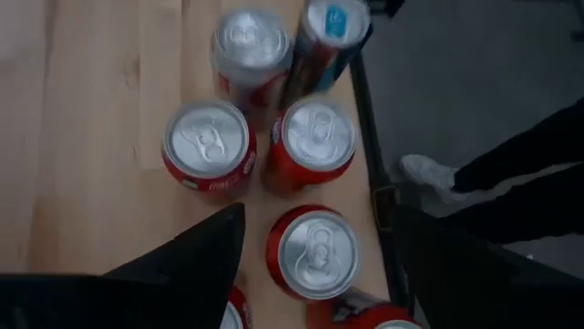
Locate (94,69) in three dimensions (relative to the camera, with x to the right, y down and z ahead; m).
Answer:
(-0.212, -0.103, 0.310)

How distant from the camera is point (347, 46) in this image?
0.707 feet

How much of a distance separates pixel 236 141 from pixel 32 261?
0.229m

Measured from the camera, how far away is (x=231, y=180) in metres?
0.199

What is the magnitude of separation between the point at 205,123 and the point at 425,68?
1.403 meters

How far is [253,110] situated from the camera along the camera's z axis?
262 mm

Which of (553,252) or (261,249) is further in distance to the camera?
(553,252)

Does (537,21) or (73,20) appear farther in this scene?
(537,21)

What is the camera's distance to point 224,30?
8.40 inches

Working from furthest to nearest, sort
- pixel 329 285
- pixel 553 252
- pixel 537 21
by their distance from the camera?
1. pixel 537 21
2. pixel 553 252
3. pixel 329 285

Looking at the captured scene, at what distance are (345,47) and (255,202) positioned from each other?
0.173 metres

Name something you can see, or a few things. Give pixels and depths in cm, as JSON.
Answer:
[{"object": "red can", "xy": [318, 254], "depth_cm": 18.8}]

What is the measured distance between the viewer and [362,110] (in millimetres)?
355

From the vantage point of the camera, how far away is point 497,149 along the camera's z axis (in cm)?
89.0

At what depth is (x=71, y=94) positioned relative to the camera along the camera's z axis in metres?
0.300

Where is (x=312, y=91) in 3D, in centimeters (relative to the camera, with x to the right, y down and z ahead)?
(1.8, -7.2, 28.2)

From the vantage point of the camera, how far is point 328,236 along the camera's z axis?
0.192 m

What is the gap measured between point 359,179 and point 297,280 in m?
0.177
